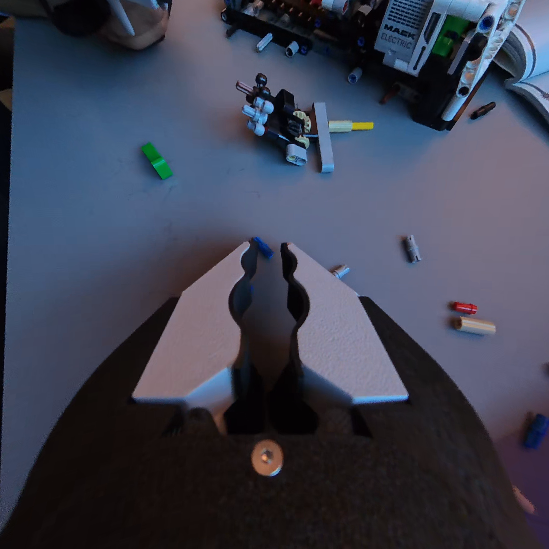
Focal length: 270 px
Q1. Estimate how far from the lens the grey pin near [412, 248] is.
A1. 15.4cm

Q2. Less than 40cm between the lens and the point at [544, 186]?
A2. Yes

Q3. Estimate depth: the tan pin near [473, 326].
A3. 13.8cm

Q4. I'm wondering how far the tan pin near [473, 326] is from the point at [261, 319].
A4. 11.0cm

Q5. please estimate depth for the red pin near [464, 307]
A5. 14.3cm

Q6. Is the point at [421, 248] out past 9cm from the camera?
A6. Yes

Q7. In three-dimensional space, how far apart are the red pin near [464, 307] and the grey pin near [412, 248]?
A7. 4.0cm

